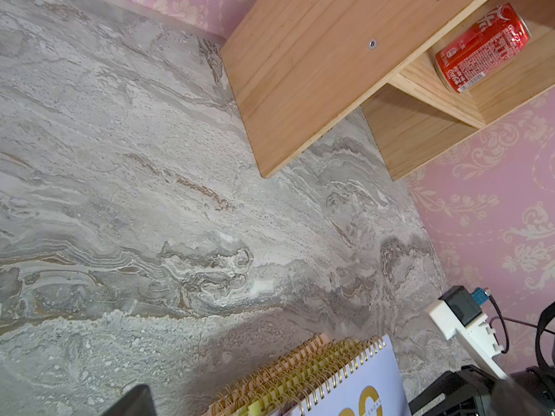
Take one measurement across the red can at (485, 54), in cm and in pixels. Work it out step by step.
Real size ≈ 6.3 cm
Opposite edges: (467, 30), (496, 68)
Size in pixels = √((496 - 467)² + (68 - 30)²) = 48 px
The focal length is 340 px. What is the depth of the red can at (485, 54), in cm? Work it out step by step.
Depth = focal length · real size / size in pixels = 340 · 6.3 / 48 = 44.6 cm
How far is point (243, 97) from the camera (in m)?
0.48
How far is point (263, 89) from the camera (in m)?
0.45
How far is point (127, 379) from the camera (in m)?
0.26
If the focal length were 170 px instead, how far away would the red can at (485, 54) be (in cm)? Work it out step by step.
Depth = focal length · real size / size in pixels = 170 · 6.3 / 48 = 22.3 cm
